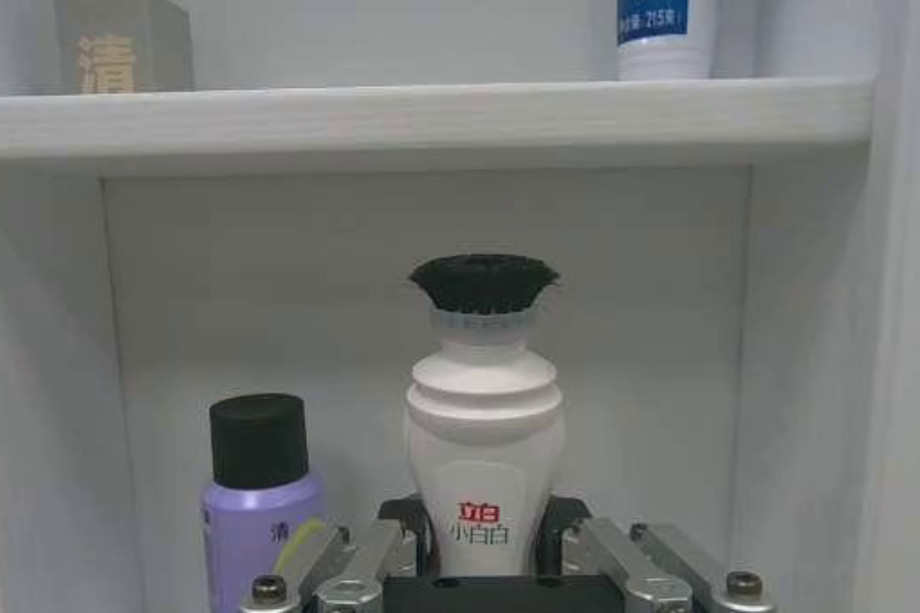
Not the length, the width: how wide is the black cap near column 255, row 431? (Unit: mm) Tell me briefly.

Around 32 mm across.

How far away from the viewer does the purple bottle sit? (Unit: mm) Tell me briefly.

Depth: 242 mm.

